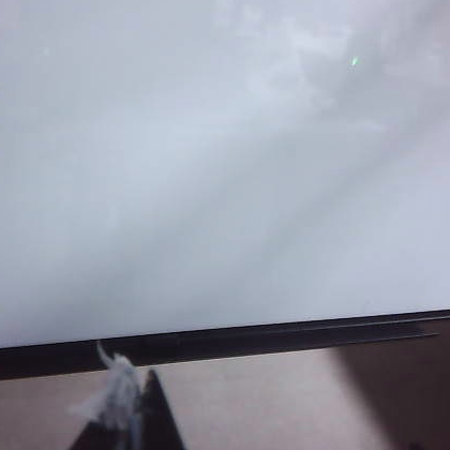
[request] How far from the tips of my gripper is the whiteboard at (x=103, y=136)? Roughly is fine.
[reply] ~13 inches
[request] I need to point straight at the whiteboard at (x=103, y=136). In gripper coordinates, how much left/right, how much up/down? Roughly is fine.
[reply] 2 inches to the left / 3 inches down
